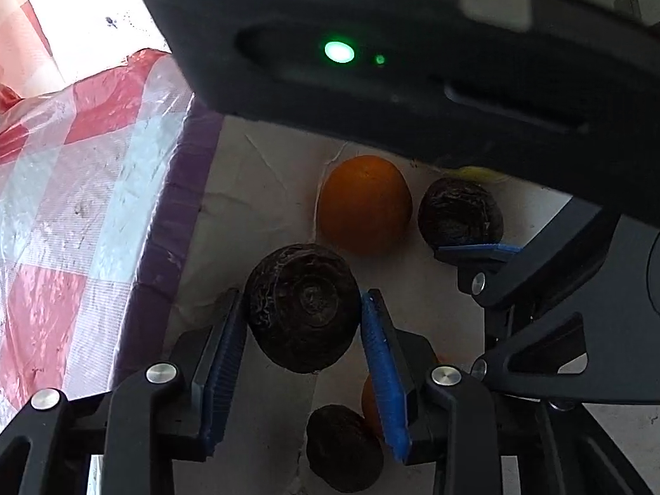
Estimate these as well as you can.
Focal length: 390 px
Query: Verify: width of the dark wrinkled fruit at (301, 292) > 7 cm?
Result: No
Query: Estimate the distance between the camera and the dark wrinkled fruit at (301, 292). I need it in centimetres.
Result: Approx. 12 cm
